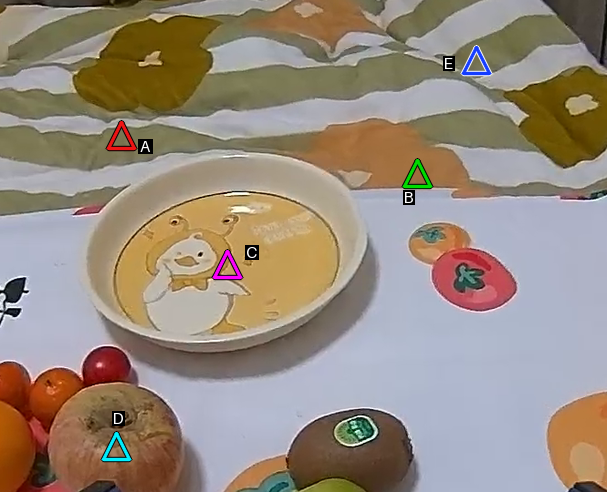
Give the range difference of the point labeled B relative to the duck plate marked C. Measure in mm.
Around 364 mm
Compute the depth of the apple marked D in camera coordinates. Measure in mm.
Around 310 mm
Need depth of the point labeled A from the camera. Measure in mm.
Around 988 mm
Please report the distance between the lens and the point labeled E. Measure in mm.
Around 1110 mm
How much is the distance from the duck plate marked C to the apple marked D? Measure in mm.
Around 197 mm
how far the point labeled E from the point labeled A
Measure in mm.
Around 595 mm
